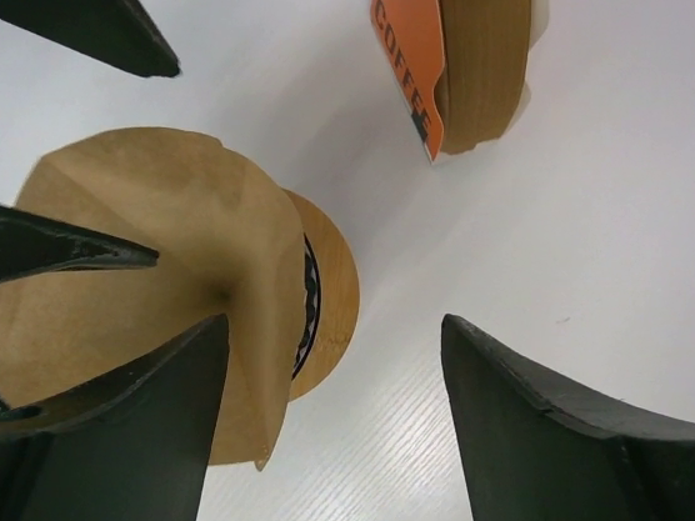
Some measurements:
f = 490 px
Subtracting the depth of the point at x=590, y=449 from that of the collar at x=334, y=294 gives 19 cm.
For the point at x=424, y=154 versus the point at x=193, y=218, closer to the camera is the point at x=193, y=218.
The filter at x=154, y=324 lies at roughly 20 cm from the camera.
The photo places the point at x=118, y=104 at a depth of 38 cm.
